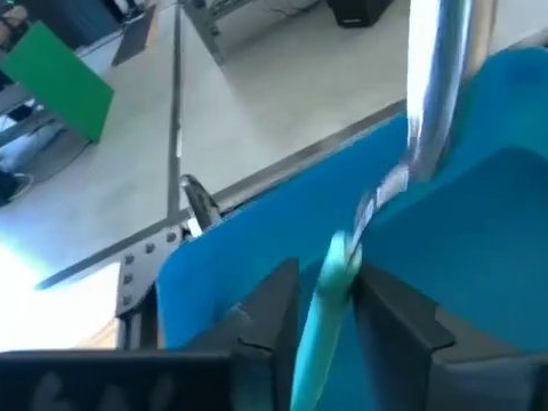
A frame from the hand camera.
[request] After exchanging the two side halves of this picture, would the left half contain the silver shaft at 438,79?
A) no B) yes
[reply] B) yes
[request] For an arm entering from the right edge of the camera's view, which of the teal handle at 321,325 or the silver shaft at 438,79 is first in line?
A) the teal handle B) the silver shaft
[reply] B) the silver shaft
